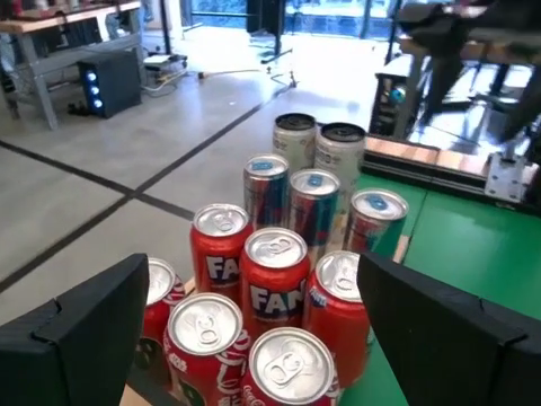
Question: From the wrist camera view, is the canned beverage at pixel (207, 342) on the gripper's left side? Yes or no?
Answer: yes

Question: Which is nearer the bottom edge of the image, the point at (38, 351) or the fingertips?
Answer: the point at (38, 351)

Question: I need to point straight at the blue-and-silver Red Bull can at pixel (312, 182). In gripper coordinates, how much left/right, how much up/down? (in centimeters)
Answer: 8.9 cm to the right, then 5.5 cm down

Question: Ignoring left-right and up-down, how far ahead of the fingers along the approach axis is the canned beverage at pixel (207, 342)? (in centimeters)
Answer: 10.5 cm

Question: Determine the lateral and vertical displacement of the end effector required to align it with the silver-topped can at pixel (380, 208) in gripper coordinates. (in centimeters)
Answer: 14.4 cm to the right, then 6.6 cm down

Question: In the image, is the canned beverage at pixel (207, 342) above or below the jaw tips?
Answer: below

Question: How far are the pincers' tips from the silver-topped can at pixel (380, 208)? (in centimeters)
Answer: 28.2 cm

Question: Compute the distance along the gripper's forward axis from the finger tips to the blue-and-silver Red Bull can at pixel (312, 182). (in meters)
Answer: 0.283 m

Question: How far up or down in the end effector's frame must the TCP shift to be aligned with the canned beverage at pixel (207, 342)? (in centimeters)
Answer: 11.6 cm down

